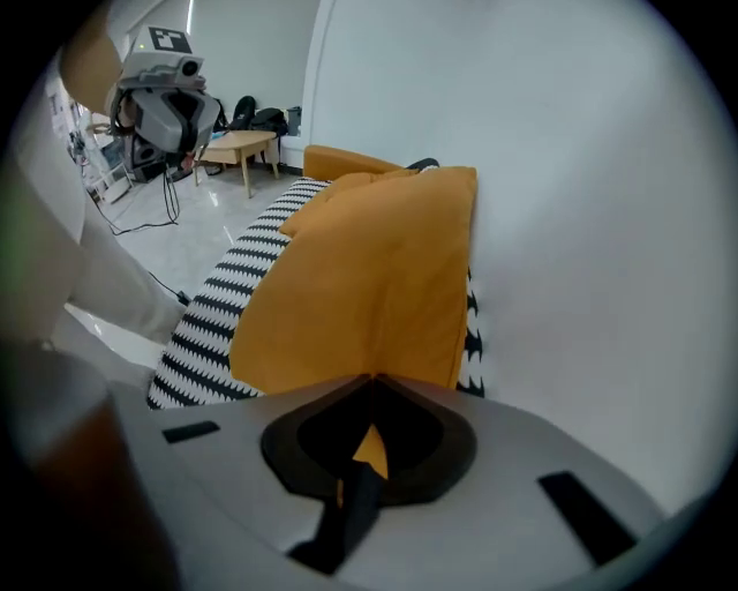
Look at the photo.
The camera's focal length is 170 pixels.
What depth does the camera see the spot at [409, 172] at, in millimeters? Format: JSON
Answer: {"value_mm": 614}
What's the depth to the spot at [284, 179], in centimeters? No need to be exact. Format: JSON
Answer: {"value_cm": 132}
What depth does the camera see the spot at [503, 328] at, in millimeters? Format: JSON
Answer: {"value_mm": 178}
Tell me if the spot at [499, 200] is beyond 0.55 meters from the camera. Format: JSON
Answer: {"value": false}
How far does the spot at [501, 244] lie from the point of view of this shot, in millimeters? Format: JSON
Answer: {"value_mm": 216}
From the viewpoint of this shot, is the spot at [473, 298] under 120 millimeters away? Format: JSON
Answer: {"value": false}
